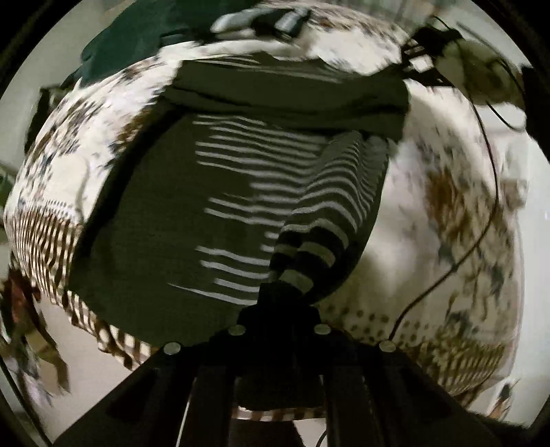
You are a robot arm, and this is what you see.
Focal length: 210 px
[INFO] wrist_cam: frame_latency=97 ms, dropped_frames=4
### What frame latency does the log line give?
The log line gives a frame latency of 97 ms.

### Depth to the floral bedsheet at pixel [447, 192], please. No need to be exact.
276 millimetres

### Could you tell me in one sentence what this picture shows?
A black gripper reaches over dark clothing, some of it with light stripes, spread on a patterned floral cloth.

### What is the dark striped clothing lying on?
On a floral patterned cloth.

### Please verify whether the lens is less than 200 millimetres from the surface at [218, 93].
No

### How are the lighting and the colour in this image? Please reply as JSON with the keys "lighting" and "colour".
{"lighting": "bright enough to see the scene clearly", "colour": "mostly muted, with dark clothing on a pale patterned cloth"}

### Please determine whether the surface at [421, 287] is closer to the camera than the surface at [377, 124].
Yes

